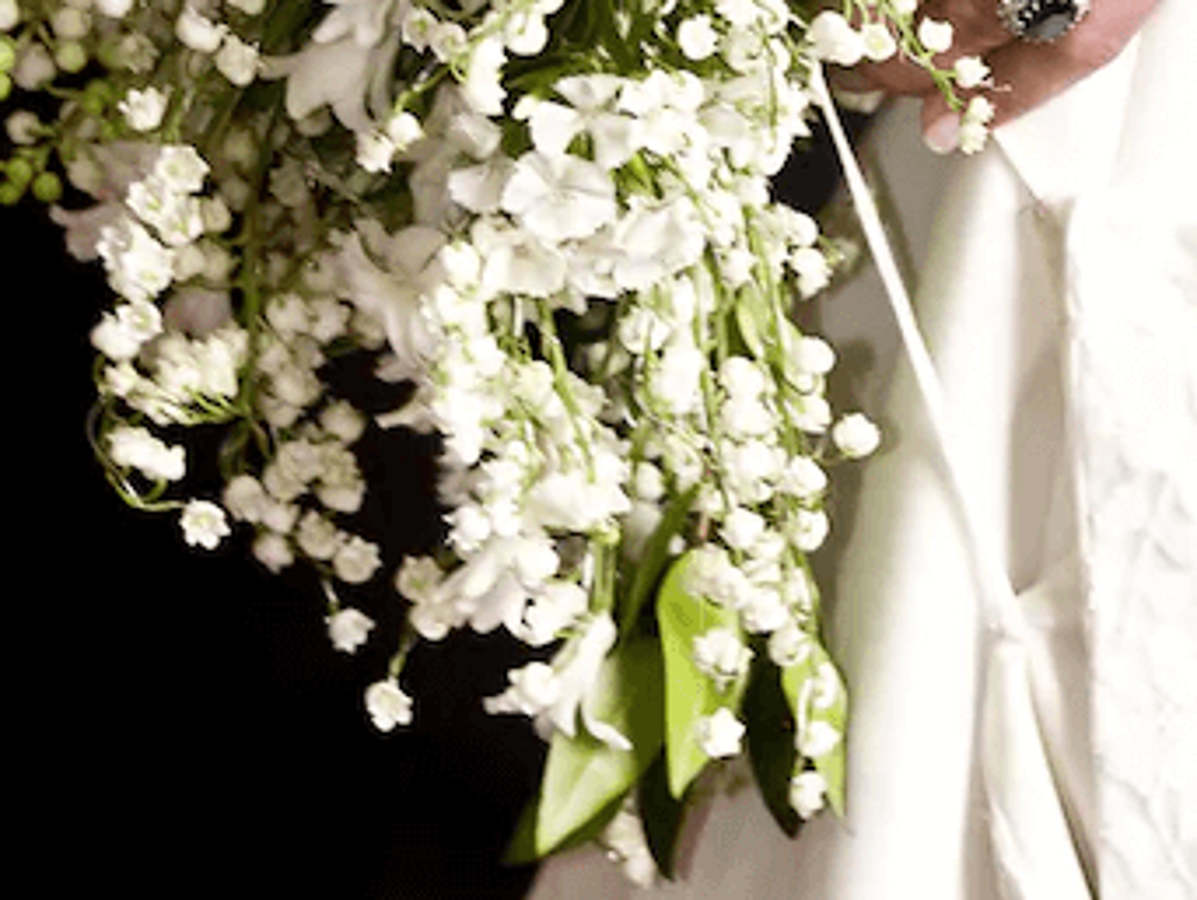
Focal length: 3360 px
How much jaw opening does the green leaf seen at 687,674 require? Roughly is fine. Something like 16 mm.
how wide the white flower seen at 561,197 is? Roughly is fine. Probably around 19 mm.
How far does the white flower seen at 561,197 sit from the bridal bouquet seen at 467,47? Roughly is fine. Somewhere around 33 mm.
